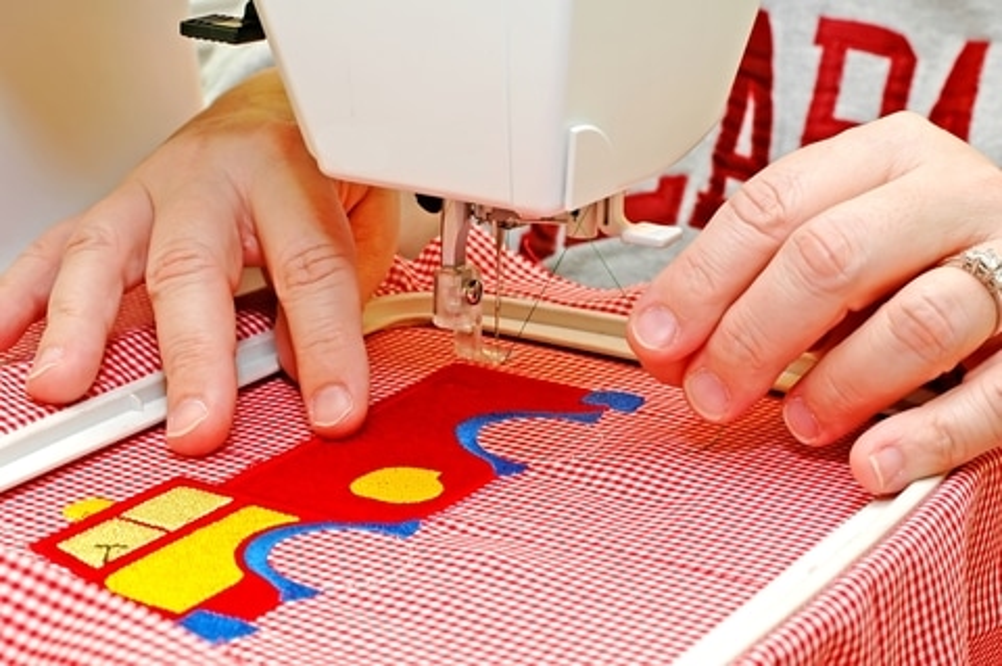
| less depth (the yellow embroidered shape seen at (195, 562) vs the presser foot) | The yellow embroidered shape |
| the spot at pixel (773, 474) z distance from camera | 62.1 cm |
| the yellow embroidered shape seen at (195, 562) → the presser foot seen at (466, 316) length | 12.6 cm |
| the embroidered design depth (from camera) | 61.0 cm |
